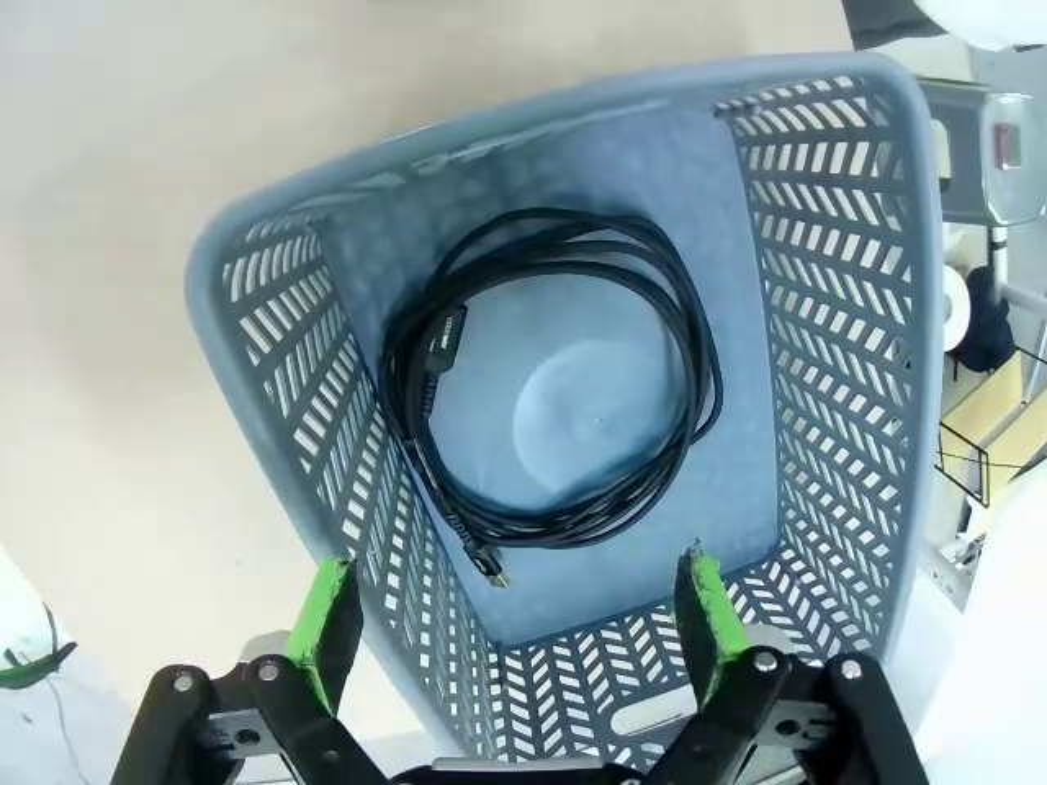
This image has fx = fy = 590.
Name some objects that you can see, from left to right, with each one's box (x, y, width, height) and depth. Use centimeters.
blue plastic basket: [188, 54, 754, 713], 21.9 cm
coiled black cable: [380, 208, 343, 377], 26.1 cm
white tape roll: [942, 265, 28, 87], 116.6 cm

